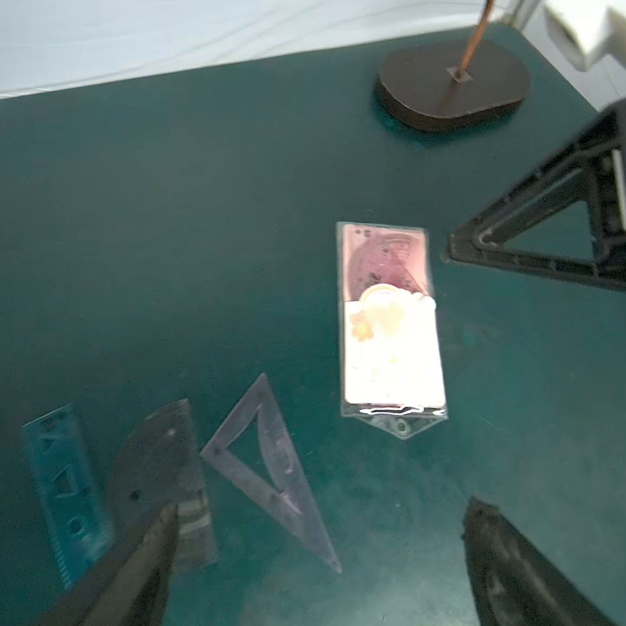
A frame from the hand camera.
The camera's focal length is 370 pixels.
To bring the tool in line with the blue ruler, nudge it left.
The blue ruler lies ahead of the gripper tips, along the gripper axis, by 9.6 centimeters.
